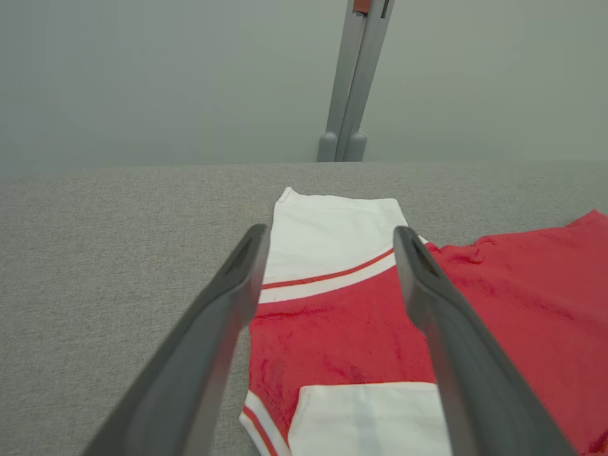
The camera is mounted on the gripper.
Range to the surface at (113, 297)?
Roughly 22.9 cm from the viewpoint.
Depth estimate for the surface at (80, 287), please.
Depth: 23.3 cm.
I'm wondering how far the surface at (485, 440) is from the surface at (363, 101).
I'd say 64.0 cm.
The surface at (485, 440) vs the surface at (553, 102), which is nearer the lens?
The surface at (485, 440) is nearer.
